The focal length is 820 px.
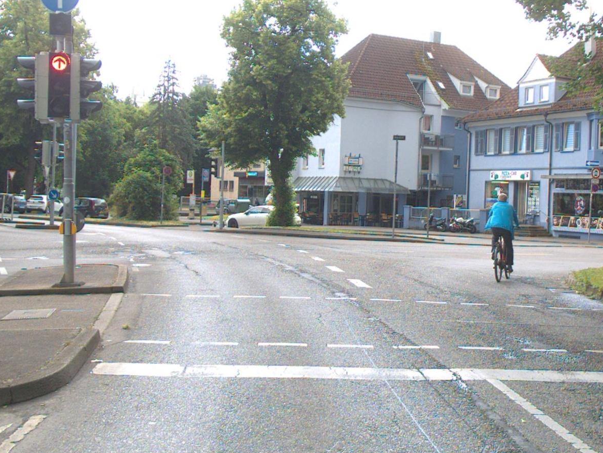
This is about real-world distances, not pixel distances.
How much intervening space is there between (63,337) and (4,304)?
4194 mm

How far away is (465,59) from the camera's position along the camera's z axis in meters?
68.3

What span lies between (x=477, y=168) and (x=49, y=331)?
5001 cm

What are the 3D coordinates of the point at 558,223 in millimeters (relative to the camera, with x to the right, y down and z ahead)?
(15393, -155, 48611)

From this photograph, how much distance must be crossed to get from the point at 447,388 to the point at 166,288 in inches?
308

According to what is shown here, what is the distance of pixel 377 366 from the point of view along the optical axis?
300 inches

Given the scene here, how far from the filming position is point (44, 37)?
242 feet

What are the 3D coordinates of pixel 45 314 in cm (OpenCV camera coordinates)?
(-314, 102, 1041)

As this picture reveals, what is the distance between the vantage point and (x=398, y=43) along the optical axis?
6614 cm

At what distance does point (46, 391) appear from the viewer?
246 inches

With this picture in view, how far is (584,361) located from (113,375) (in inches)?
177

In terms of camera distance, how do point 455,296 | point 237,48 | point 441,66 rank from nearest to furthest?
1. point 455,296
2. point 237,48
3. point 441,66

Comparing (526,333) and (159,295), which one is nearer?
(526,333)

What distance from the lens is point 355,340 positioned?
901cm

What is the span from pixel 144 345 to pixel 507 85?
2489 inches

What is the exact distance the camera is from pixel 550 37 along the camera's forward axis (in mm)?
20570

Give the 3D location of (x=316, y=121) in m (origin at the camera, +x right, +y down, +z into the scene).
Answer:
(0.74, -4.94, 40.92)

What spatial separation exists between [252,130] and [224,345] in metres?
32.2

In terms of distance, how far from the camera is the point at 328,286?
14.6 metres

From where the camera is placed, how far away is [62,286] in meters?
12.7

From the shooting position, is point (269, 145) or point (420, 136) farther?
point (420, 136)

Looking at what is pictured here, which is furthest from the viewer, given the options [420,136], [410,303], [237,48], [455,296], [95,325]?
[420,136]

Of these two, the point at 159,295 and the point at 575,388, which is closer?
the point at 575,388
